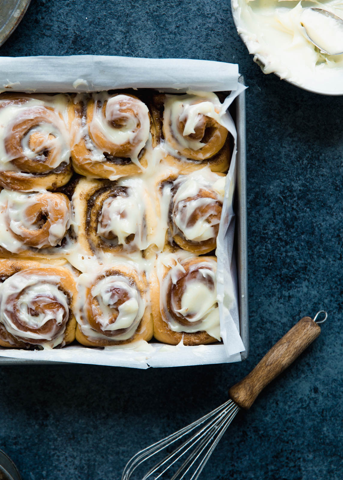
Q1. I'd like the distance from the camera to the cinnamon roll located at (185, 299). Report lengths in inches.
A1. Close to 22.1 inches.

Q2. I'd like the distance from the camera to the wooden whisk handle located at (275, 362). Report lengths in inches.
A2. Close to 24.3 inches.

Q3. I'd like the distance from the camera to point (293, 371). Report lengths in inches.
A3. Close to 25.5 inches.

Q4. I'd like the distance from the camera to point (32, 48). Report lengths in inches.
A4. Close to 24.8 inches.

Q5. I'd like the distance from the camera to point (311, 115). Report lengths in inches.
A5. Close to 25.3 inches.

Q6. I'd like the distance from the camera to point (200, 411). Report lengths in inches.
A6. Close to 25.4 inches.

